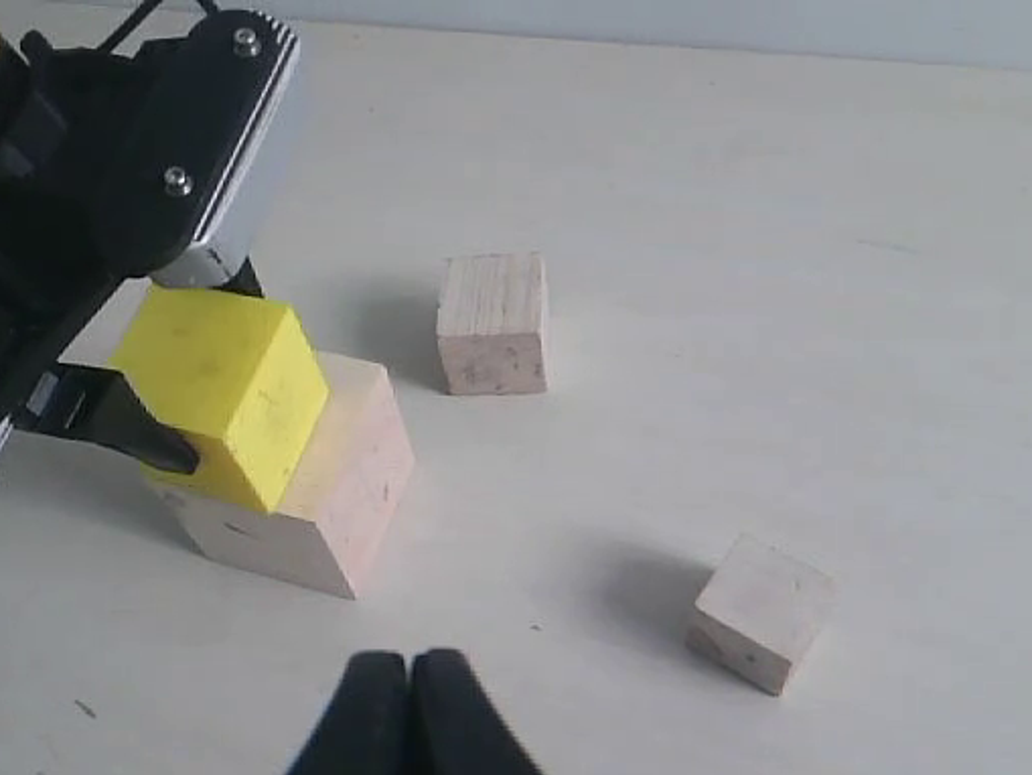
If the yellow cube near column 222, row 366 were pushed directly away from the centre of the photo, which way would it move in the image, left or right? Left
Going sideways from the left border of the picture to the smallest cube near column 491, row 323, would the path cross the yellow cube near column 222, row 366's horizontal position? Yes
